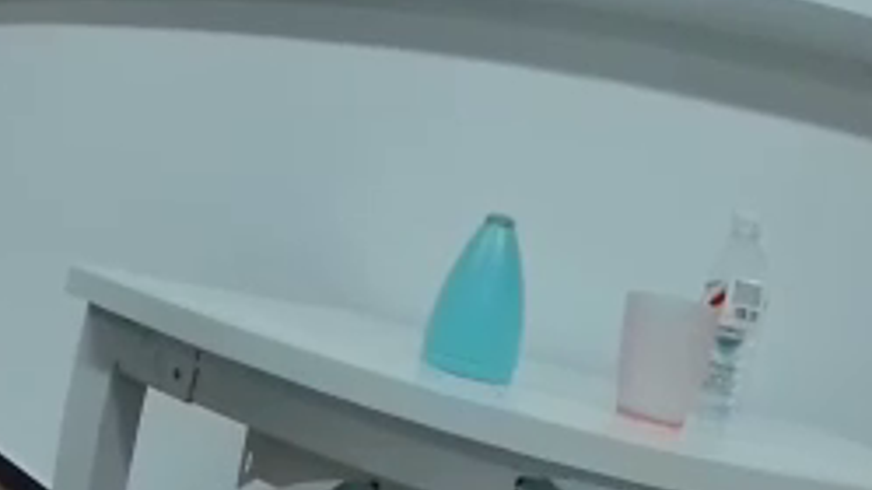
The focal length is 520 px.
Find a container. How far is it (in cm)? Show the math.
Location: (481, 302)
Opposite edges: (439, 290), (522, 304)
Span in the image = √((522 - 439)² + (304 - 290)²) = 84 px
Actual span ≈ 7.0 cm
Depth = focal length · actual span / span in the image = 520 · 7.0 / 84 = 43.3 cm
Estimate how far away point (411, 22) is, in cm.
116.3
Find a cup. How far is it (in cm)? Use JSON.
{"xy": [660, 362], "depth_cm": 38.7}
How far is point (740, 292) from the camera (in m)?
0.517
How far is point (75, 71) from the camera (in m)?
1.410
